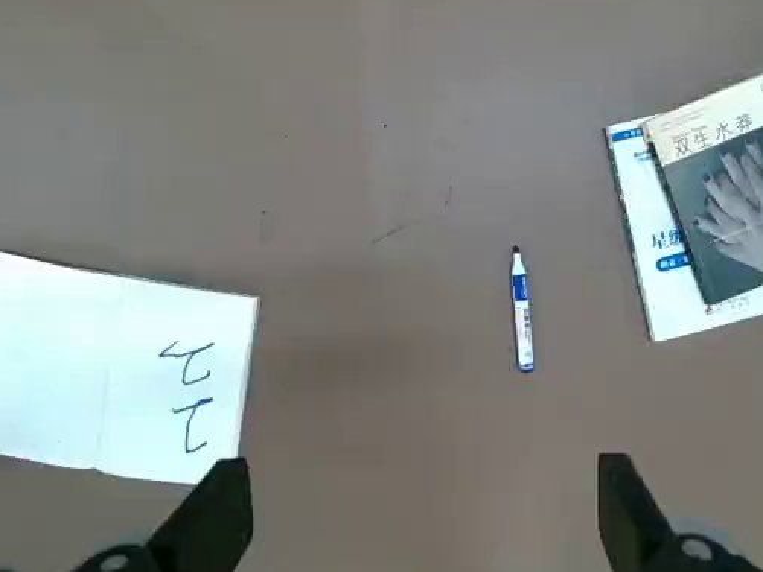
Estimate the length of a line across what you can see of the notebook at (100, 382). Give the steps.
Actual size ≈ 20.9 cm
Edges: (87, 467), (117, 276)
Apparent size = √((117 − 87)² + (467 − 276)²) = 193 px
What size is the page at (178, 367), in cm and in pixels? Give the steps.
Actual size ≈ 20.7 cm
Edges: (163, 479), (190, 289)
Apparent size = √((190 − 163)² + (479 − 289)²) = 192 px
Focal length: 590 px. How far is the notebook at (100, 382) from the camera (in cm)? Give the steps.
Depth = focal length × actual size ÷ apparent size = 590 × 20.9 ÷ 193 = 63.9 cm
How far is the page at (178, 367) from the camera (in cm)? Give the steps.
Depth = focal length × actual size ÷ apparent size = 590 × 20.7 ÷ 192 = 63.6 cm
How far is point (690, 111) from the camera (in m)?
0.60
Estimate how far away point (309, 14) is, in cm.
59.8
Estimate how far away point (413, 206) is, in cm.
62.2
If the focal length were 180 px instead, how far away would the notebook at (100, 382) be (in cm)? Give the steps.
Depth = focal length × actual size ÷ apparent size = 180 × 20.9 ÷ 193 = 19.5 cm
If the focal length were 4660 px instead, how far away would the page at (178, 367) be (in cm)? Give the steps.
Depth = focal length × actual size ÷ apparent size = 4660 × 20.7 ÷ 192 = 502.4 cm
